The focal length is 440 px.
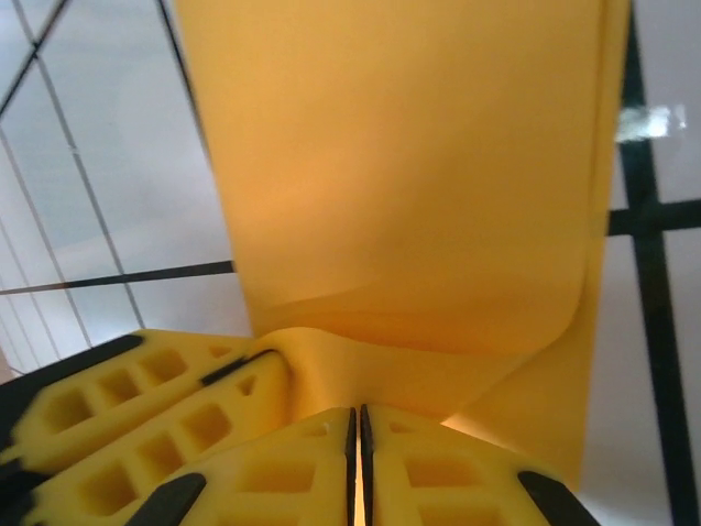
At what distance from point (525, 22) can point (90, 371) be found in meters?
0.12

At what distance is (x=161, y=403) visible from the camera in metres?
0.11

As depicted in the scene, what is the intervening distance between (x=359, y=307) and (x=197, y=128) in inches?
2.73

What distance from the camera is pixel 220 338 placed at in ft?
0.41

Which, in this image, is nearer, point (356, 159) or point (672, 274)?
point (672, 274)

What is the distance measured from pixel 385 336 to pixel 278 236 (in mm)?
38

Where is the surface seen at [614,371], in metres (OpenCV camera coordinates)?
(0.043, 0.018, 0.070)

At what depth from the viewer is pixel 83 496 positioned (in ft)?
0.29

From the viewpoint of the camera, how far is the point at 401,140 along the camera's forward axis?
8.2 cm

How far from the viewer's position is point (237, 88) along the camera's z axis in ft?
0.35

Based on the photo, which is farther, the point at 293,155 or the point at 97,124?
the point at 97,124

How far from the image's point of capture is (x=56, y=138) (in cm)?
19.4

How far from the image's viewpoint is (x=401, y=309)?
95mm

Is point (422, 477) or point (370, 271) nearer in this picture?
point (422, 477)

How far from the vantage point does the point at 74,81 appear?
0.540ft

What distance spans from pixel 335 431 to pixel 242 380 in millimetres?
47

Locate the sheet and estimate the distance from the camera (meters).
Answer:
[405, 164], 0.083 meters

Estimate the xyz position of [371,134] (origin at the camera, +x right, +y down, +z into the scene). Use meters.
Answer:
(0.004, -0.025, 0.086)
